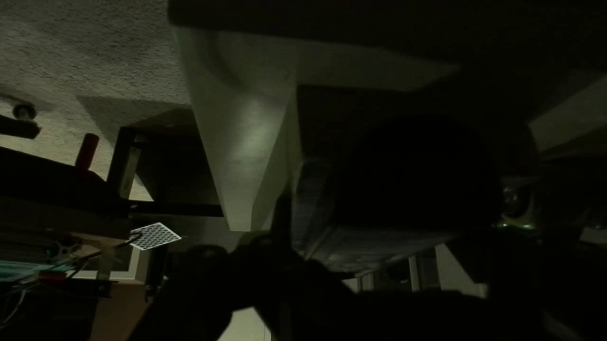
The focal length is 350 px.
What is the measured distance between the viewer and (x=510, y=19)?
111 mm

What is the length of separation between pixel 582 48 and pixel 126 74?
1.345 meters

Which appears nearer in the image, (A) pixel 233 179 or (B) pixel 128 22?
(A) pixel 233 179

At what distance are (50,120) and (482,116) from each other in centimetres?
177.7

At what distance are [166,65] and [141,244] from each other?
0.931 metres

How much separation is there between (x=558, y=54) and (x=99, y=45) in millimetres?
1274

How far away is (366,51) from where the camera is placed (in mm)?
119

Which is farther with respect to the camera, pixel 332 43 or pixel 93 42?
pixel 93 42

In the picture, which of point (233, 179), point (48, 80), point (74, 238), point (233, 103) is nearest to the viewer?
point (233, 103)

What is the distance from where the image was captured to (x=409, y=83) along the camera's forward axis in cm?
13.6

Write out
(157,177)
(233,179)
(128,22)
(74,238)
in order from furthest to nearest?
(157,177)
(128,22)
(74,238)
(233,179)

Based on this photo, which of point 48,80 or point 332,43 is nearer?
point 332,43

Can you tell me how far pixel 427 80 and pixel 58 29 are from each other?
1.266 m

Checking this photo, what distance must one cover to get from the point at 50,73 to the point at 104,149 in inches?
22.02

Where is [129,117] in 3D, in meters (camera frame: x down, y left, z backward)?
(-0.231, 0.740, -1.454)

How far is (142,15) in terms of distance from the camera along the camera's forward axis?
3.286ft

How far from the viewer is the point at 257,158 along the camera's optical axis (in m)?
0.190

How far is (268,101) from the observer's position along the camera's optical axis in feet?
0.467

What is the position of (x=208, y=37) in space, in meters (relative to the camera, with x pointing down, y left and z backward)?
(-0.043, 0.031, -0.110)

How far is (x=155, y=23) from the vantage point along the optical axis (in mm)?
1028

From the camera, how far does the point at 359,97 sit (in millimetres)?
138

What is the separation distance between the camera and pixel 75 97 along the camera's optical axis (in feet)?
4.368

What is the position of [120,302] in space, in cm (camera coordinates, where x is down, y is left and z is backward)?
(116.0, 165.7, -310.1)
